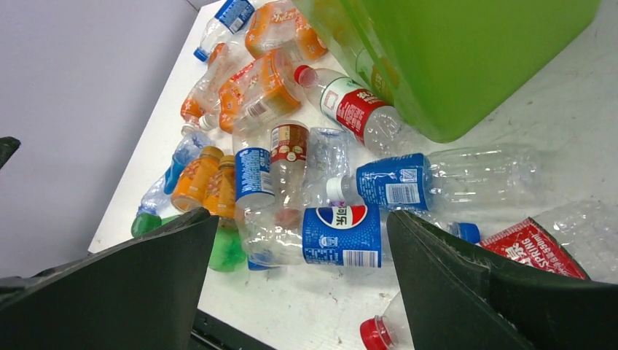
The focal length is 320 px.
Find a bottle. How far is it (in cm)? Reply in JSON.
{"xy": [346, 102], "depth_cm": 39.3}
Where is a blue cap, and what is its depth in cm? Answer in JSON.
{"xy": [468, 229], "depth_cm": 30.2}
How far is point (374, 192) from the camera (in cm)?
33.6
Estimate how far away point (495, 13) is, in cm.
24.8
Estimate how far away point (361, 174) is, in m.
0.341
